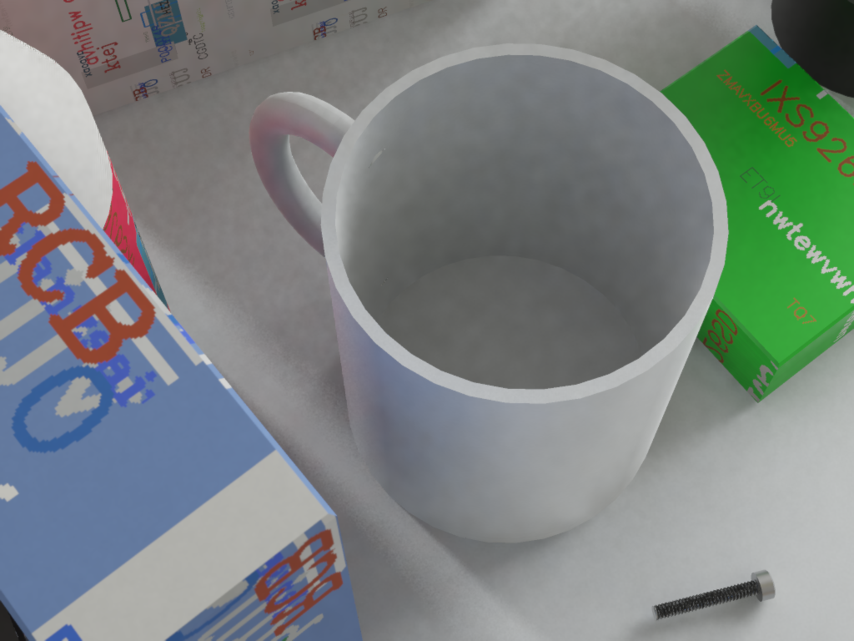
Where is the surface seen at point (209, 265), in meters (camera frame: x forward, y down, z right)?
(0.414, -0.016, -0.062)

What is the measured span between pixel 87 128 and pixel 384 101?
6.5 cm

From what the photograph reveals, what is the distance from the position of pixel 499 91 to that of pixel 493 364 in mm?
91

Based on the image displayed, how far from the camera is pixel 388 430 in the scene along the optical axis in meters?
0.336

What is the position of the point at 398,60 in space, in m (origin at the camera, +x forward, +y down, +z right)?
(0.442, -0.079, -0.009)

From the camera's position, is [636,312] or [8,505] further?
[636,312]

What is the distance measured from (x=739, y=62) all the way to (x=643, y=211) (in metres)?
0.082

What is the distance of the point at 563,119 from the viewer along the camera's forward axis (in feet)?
1.121

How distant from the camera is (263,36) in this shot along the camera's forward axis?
43.2 centimetres

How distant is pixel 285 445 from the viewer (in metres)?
0.392

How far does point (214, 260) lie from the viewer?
415 millimetres

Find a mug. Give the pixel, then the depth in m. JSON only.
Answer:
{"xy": [505, 276], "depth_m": 0.408}

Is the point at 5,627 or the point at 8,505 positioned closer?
the point at 8,505

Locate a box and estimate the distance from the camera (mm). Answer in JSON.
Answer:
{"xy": [775, 209], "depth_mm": 391}

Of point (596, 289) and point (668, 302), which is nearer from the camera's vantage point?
point (668, 302)

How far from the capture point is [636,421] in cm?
32.3

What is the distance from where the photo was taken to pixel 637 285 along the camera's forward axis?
380mm

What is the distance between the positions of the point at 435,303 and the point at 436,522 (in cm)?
6.3

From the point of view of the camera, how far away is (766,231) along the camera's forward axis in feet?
1.273
